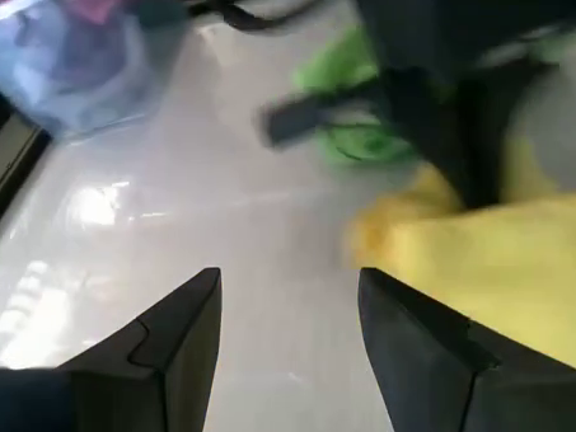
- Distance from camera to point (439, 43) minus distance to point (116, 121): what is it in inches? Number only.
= -11.5
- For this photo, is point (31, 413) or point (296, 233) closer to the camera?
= point (31, 413)
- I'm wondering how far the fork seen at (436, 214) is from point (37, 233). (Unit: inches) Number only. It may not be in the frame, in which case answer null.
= null
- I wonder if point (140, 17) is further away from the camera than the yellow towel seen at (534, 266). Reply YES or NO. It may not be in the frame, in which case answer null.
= YES
